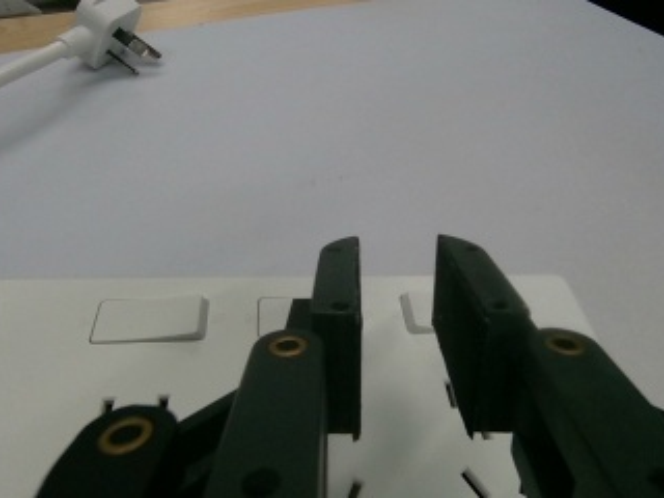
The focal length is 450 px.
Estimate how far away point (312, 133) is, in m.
0.239
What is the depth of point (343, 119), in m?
0.252
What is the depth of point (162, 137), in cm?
21.9
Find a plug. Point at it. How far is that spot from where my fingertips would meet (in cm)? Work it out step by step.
Where the fingertips would meet: pixel (389, 279), depth ~ 11.4 cm
Plug: pixel (102, 36), depth ~ 22.8 cm
Forward = object depth - fingertip depth = 22.8 - 11.4 = 11.4 cm
Right of the fingertips ~ -13.6 cm
Down from the fingertips ~ -11.6 cm
Straight-line distance = sqrt(forward**2 + right**2 + down**2) = sqrt(11.4**2 + (-13.6)**2 + (-11.6)**2) = 21.2 cm
